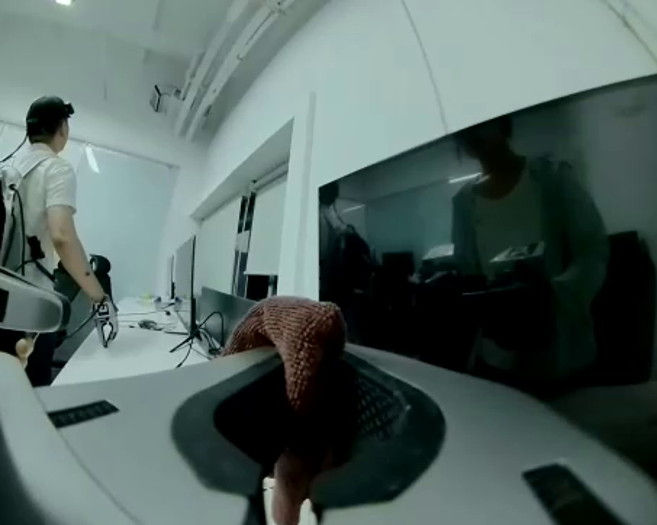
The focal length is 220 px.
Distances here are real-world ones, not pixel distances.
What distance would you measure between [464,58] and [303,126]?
591mm

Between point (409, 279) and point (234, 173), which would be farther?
point (234, 173)

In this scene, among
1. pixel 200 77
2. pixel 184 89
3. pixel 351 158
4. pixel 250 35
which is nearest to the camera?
pixel 351 158

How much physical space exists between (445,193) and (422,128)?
38.9 centimetres

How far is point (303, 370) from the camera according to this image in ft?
0.27

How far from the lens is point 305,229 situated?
703 millimetres

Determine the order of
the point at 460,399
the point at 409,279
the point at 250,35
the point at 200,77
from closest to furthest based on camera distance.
1. the point at 460,399
2. the point at 409,279
3. the point at 250,35
4. the point at 200,77

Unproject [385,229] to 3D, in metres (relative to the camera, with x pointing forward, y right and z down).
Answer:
(0.217, 0.057, -0.032)

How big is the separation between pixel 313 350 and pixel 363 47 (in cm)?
97.8

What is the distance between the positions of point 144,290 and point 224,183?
1615 mm

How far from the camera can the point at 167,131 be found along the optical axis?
198.1 centimetres

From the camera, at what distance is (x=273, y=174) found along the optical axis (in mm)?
1223

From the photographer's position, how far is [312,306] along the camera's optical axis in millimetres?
92

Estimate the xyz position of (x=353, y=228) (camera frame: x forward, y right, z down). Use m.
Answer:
(0.247, 0.028, -0.038)

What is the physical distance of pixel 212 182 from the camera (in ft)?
5.64

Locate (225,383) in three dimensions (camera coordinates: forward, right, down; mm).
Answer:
(68, -35, 42)

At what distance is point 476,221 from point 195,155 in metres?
3.01

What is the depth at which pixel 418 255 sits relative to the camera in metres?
0.19

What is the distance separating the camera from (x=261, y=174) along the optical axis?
1.32 meters

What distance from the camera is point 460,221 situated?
163 millimetres

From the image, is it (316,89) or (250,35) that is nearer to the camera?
(316,89)

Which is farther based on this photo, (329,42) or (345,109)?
(329,42)

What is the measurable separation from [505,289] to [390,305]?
0.333 ft
